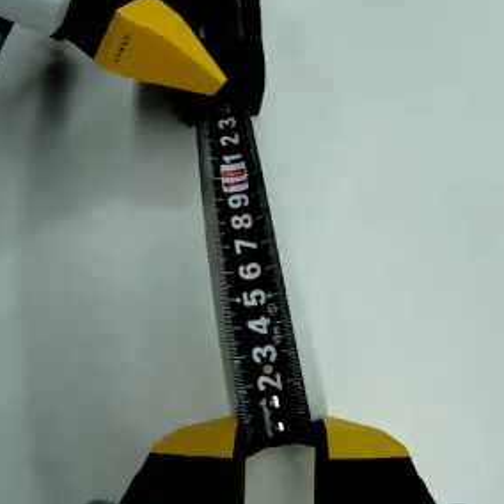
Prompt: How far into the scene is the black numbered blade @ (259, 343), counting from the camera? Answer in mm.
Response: 115 mm.

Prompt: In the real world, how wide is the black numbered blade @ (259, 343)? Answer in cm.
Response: 2 cm.

